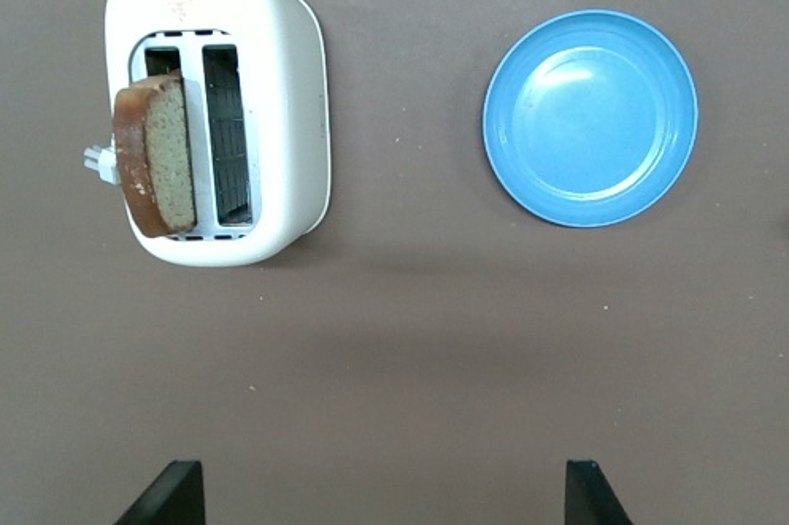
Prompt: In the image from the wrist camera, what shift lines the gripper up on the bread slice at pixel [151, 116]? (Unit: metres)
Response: left: 0.162 m, up: 0.121 m

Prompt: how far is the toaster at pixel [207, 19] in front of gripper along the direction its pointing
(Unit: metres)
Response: around 0.277 m

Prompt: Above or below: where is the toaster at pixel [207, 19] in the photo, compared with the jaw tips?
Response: above

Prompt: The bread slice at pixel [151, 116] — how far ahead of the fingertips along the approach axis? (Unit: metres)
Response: around 0.232 m

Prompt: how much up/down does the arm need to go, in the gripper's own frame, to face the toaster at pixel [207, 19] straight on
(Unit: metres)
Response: up: 0.192 m

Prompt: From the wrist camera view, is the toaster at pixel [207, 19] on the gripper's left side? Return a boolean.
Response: true

